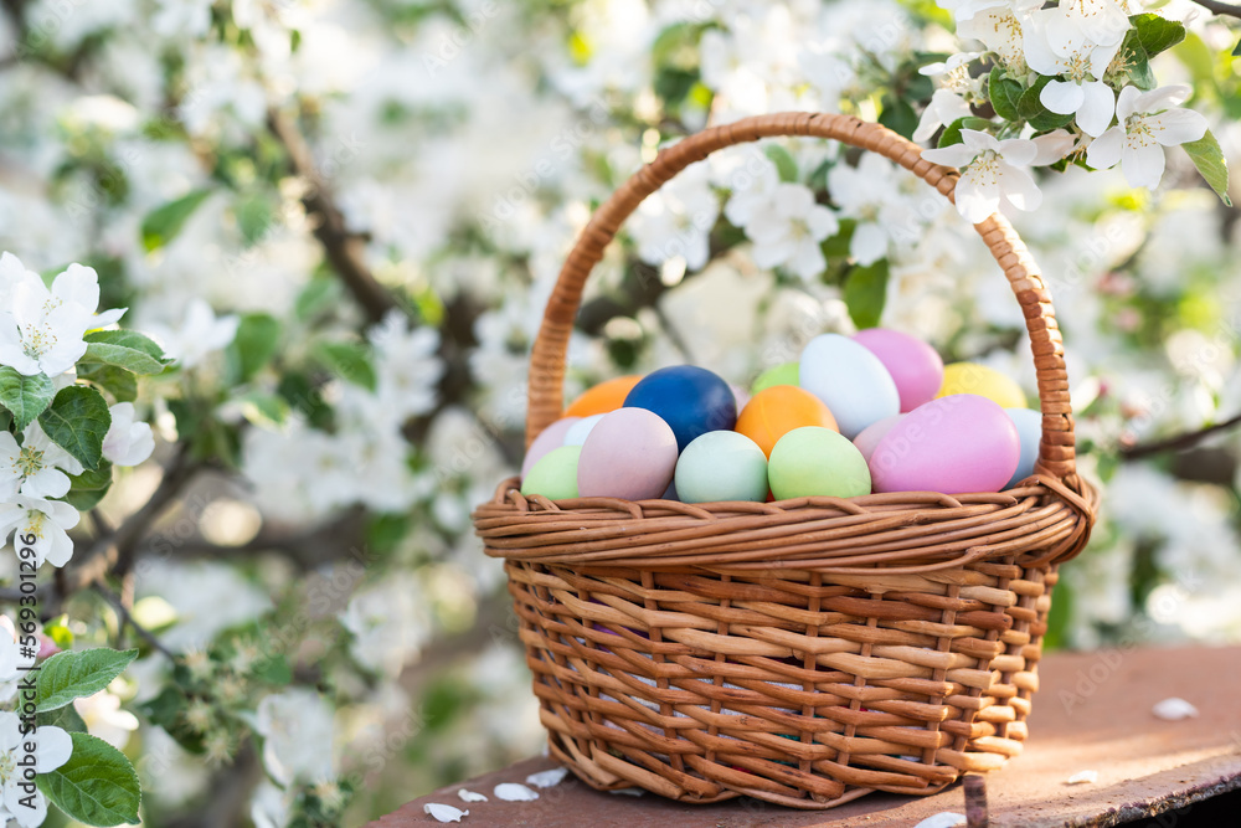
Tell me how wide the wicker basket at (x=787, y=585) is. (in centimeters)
25.3 cm

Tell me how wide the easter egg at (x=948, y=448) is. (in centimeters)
3.8 cm

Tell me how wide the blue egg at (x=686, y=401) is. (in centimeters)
4.6 cm

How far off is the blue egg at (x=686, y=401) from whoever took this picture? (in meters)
0.521 m

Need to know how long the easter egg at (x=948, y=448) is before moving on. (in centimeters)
5.9 cm

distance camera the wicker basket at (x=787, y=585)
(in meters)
0.444 m

